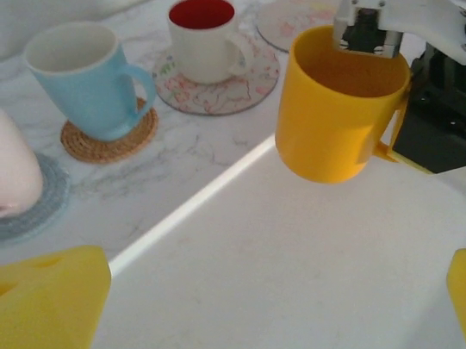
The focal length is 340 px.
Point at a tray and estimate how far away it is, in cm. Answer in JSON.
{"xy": [276, 270], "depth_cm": 29.7}
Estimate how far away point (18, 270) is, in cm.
7.7
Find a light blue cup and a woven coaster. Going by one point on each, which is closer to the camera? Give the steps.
Light blue cup: at (75, 59), depth ≈ 34.6 cm
Woven coaster: at (21, 227), depth ≈ 31.3 cm
Comparison: 31.3 < 34.6
Closer to the camera: woven coaster
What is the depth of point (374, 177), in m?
0.36
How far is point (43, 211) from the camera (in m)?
0.32
